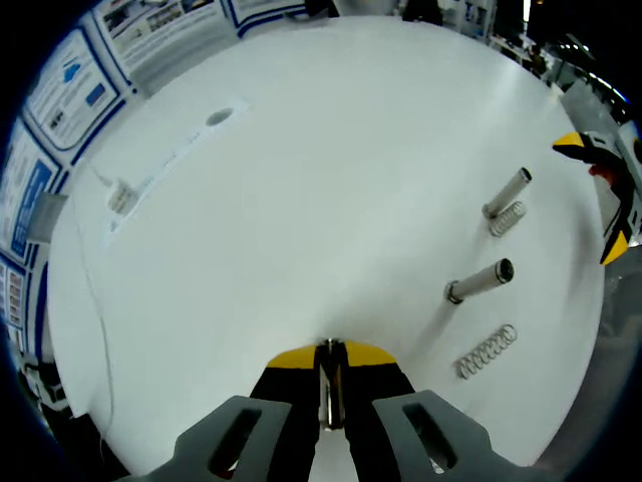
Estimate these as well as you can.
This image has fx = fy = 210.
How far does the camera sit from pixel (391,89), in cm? 21.9 cm
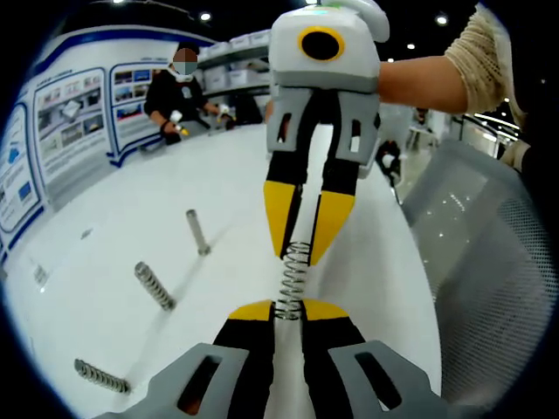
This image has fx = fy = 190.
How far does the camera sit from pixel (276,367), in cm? 10.4 cm
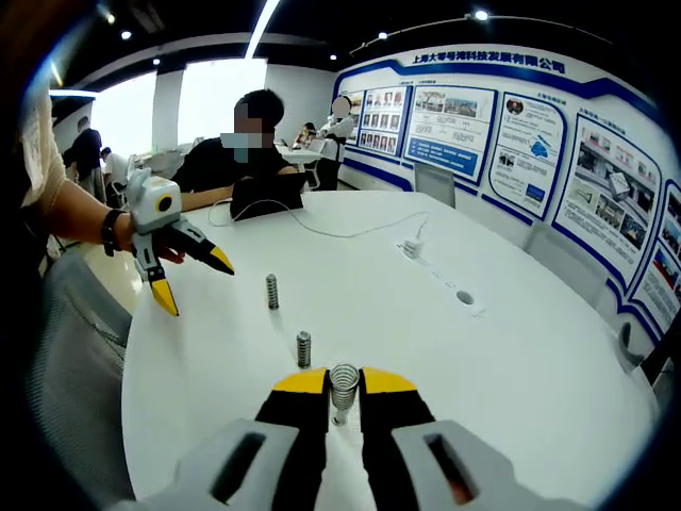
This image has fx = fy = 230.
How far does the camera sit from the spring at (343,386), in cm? 10.7 cm
